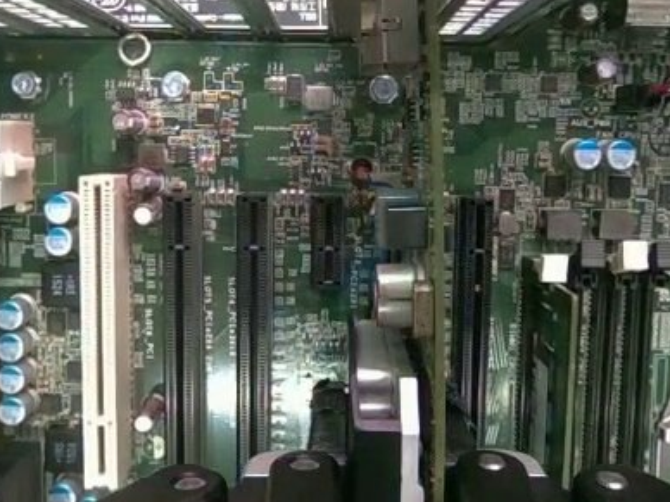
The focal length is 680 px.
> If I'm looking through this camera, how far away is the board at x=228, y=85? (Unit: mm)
187
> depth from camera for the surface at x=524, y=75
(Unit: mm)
187
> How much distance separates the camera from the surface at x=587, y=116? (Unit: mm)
188
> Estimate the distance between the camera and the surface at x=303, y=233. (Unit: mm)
194
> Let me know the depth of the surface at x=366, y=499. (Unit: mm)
111
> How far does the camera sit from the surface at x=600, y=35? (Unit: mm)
184
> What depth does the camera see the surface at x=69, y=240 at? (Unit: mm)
186
